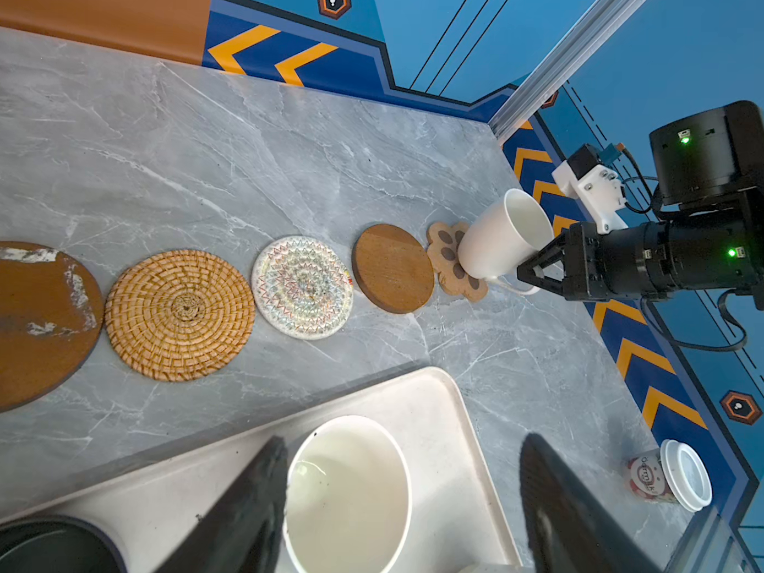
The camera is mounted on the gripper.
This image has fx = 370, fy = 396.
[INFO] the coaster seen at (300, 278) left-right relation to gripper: Left
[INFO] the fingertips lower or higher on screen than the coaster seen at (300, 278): Lower
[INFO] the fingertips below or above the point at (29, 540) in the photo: Above
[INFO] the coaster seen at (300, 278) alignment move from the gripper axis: Left by 4 inches, then down by 4 inches
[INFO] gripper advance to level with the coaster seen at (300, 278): 10 inches
